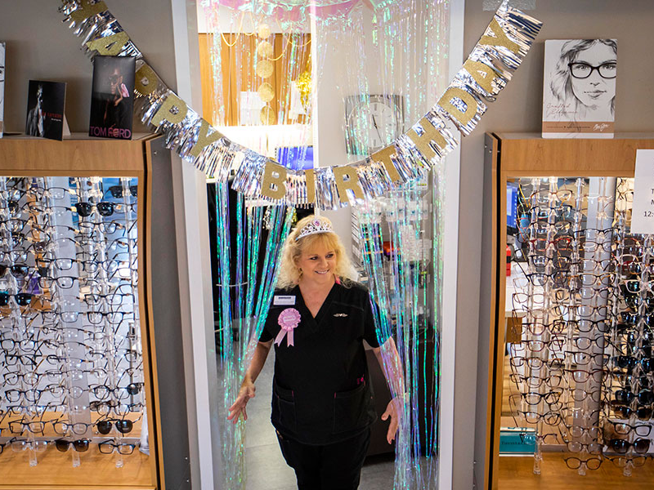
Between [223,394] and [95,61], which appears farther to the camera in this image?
[223,394]

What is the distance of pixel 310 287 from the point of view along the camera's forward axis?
234 centimetres

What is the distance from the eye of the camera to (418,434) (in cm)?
255

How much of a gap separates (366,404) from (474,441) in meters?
0.53

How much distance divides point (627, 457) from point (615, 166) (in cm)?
110

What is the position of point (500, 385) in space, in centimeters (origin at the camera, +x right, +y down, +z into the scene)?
(60, 48, 226)

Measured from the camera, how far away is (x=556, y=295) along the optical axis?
231 cm

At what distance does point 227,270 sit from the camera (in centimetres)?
239

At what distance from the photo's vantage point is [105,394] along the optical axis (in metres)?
2.46

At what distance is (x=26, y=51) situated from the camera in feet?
7.61

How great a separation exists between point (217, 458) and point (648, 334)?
1.71 meters

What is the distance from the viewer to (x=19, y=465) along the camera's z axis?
8.24ft

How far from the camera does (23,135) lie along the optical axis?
2278 mm

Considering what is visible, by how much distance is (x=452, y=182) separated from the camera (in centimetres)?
240

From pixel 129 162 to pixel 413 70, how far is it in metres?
1.02

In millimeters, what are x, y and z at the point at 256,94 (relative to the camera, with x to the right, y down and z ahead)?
(-244, -520, 2269)

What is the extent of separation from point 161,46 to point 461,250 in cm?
131

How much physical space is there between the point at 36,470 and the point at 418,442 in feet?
4.77

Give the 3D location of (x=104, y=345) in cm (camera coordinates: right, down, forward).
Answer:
(-82, 37, 242)
